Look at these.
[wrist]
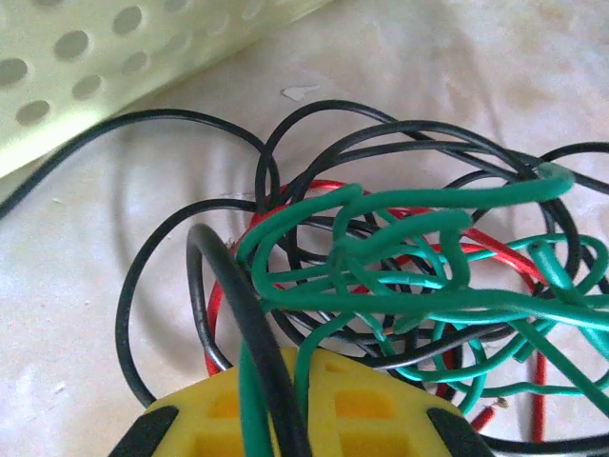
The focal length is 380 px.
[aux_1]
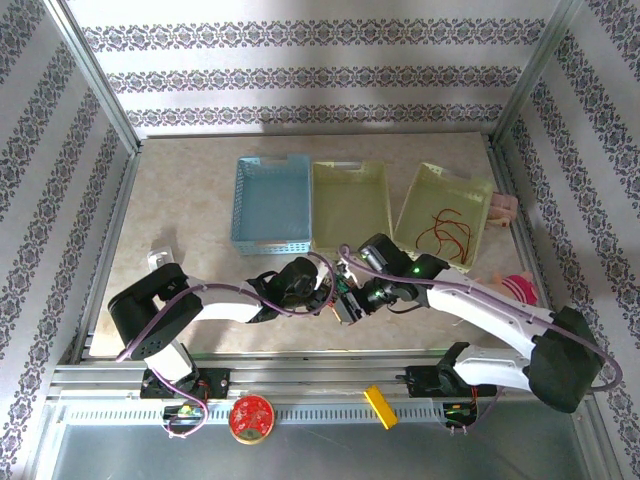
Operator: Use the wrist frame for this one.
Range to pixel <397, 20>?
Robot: ~6.9 in
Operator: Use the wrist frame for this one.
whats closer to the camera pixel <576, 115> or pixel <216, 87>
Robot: Pixel <216, 87>
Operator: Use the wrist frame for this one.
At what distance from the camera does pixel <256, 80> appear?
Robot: ~5.6 in
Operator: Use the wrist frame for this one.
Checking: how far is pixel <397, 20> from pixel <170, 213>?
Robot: ~5.5 in
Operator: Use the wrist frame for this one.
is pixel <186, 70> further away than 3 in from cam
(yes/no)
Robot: Yes
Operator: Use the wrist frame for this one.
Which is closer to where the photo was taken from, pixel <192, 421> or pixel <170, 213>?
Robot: Pixel <192, 421>
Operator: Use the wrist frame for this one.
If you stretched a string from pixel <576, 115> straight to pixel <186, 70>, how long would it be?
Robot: ~7.5 in
